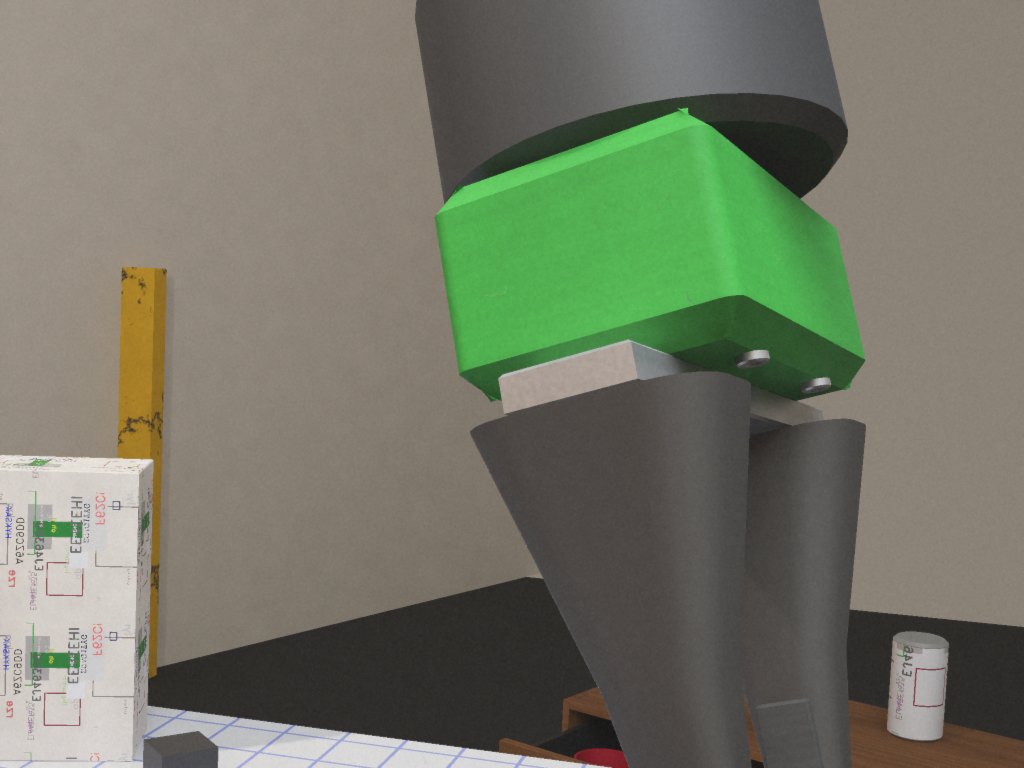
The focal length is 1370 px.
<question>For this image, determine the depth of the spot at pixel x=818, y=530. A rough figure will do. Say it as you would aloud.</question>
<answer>Twenty-three centimetres</answer>
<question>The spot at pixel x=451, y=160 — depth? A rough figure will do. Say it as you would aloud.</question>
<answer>Twenty-two centimetres</answer>
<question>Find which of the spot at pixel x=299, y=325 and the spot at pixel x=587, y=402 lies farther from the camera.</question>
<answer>The spot at pixel x=299, y=325</answer>
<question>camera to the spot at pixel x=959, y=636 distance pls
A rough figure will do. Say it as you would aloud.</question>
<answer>Four hundred seventy-four centimetres</answer>
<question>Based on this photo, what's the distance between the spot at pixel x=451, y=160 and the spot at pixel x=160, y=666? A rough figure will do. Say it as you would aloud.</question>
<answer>Three hundred ninety-seven centimetres</answer>
